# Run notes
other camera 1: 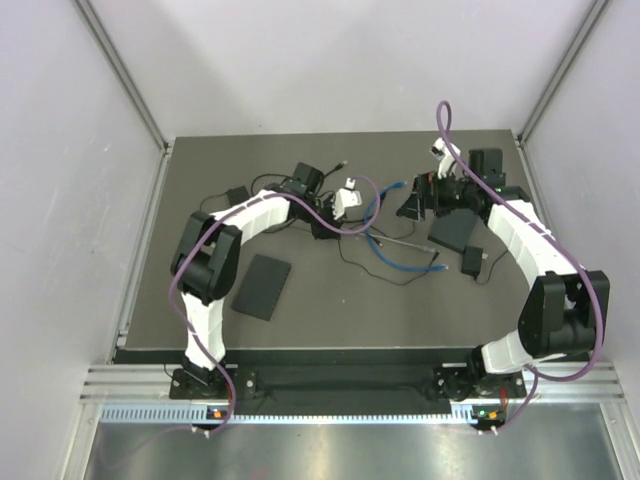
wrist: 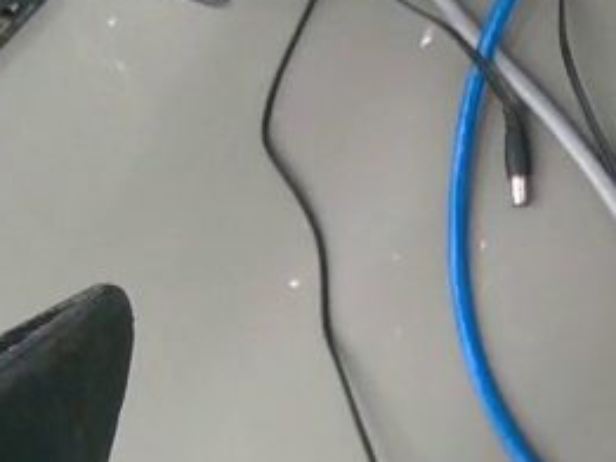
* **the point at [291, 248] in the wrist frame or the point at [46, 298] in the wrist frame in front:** the point at [291, 248] in the wrist frame
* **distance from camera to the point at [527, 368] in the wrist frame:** 0.310 m
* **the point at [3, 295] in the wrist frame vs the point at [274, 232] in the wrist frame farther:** the point at [3, 295] in the wrist frame
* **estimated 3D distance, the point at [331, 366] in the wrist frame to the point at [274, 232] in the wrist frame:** 0.057 m
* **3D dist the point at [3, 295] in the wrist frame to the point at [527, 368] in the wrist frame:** 0.258 m
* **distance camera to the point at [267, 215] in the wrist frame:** 0.370 m
